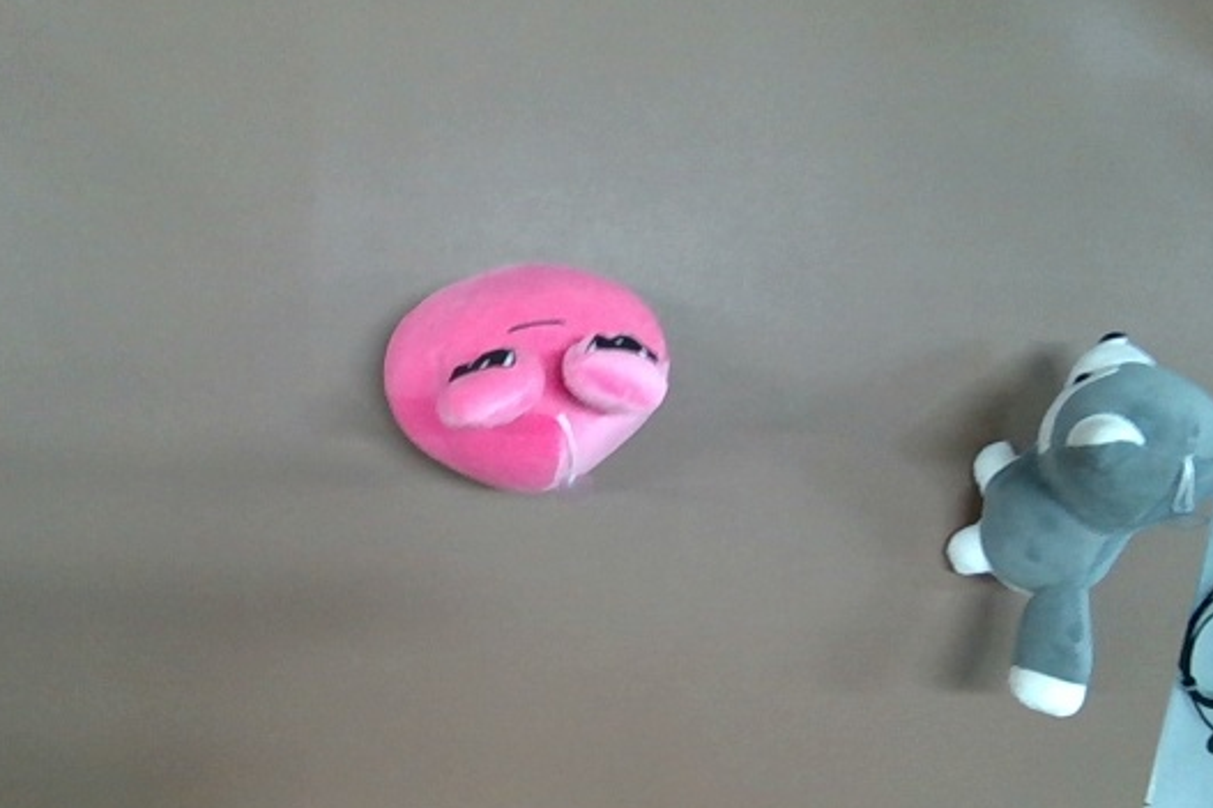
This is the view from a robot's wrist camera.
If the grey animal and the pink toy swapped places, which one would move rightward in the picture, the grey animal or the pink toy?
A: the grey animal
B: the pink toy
B
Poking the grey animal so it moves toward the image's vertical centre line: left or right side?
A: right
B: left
A
